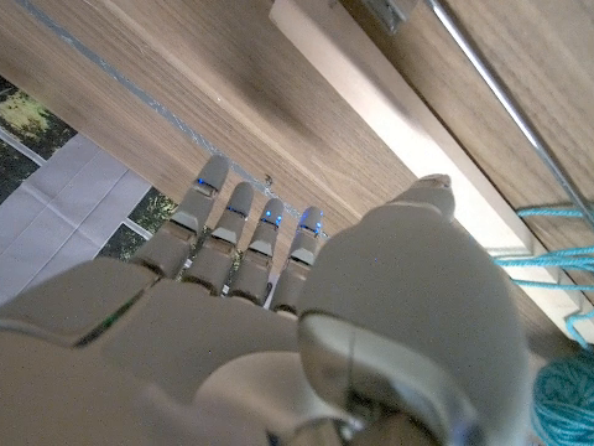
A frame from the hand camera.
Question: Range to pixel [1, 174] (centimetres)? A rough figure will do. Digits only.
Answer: 41

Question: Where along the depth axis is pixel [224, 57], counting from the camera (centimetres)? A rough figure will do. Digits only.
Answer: 21

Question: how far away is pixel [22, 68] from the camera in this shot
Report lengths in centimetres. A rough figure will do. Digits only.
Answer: 38

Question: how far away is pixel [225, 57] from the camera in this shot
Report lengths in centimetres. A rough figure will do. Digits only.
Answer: 21

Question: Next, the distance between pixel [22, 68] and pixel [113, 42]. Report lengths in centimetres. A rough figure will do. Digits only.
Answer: 27

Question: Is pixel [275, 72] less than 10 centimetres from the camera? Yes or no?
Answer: no

